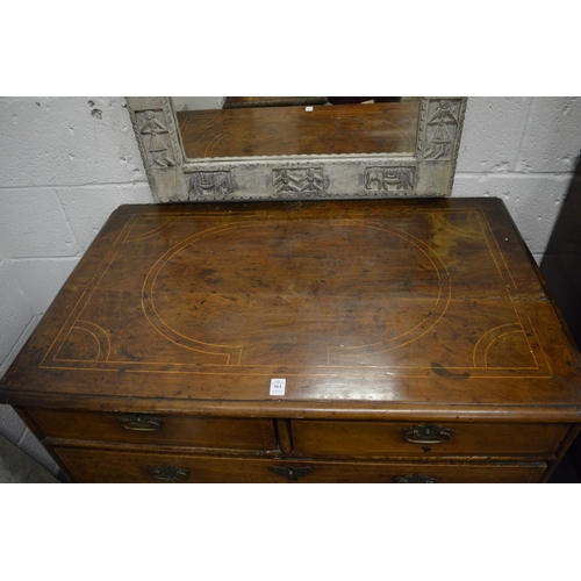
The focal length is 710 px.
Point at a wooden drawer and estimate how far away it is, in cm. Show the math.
Location: (271, 468)
Opposite edges: (55, 451), (543, 472)
Size in the image = √((543 − 55)² + (472 − 451)²) = 488 px
Real size ≈ 89.5 cm
Distance from the camera = focal length × real size / size in the image = 710 × 89.5 / 488 = 130.2 cm
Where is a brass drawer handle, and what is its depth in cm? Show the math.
Location: (428, 434)
Opposite edges: (403, 435), (453, 434)
Size in the image = √((453 − 403)² + (435 − 434)²) = 50 px
Real size ≈ 8.4 cm
Distance from the camera = focal length × real size / size in the image = 710 × 8.4 / 50 = 119.3 cm
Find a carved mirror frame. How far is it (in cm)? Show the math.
Location: (302, 166)
Opposite edges: (144, 162), (456, 162)
Size in the image = 456 − 144 = 312 px
Real size ≈ 63.9 cm
Distance from the camera = focal length × real size / size in the image = 710 × 63.9 / 312 = 145.4 cm
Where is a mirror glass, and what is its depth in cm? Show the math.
Location: (295, 124)
Opposite edges: (179, 127), (416, 124)
Size in the image = √((416 − 179)² + (127 − 124)²) = 237 px
Real size ≈ 47.9 cm
Distance from the camera = focal length × real size / size in the image = 710 × 47.9 / 237 = 143.5 cm
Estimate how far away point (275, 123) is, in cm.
144.3
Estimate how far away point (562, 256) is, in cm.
153.7
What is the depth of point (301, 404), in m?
1.143
